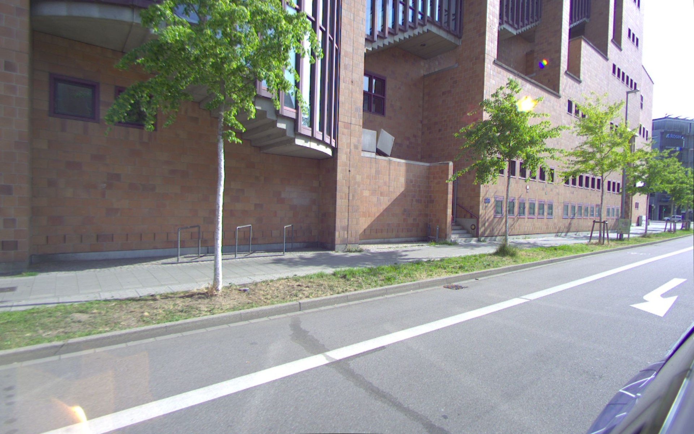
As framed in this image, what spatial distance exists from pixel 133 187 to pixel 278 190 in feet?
12.9

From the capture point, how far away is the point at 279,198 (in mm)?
11287

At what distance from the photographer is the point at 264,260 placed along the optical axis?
9152mm

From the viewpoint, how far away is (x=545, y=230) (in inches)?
820

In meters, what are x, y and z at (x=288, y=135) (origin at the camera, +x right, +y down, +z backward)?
(-1.35, -1.87, -9.04)

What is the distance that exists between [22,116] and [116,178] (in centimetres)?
214

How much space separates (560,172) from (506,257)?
11.7m

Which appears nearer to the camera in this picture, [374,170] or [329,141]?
[329,141]

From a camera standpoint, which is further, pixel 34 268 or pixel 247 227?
pixel 247 227

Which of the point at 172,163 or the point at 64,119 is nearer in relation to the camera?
the point at 64,119

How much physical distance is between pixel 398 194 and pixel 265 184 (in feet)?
19.4

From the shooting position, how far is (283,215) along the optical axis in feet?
37.4

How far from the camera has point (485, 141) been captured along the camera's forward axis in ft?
43.9

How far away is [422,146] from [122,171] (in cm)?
1456

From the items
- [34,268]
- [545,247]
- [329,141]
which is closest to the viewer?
[34,268]

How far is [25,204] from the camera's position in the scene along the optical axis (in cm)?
682

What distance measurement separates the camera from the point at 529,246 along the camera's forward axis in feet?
48.7

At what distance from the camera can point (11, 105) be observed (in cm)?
665

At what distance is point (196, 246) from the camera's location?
9755 millimetres

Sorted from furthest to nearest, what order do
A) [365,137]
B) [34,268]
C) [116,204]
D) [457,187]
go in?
[457,187] → [365,137] → [116,204] → [34,268]

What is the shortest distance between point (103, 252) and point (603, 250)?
1803 cm

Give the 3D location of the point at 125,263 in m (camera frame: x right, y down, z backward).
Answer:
(-4.85, 1.10, -8.04)

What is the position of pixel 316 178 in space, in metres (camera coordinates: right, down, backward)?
(-0.86, -1.11, -12.14)
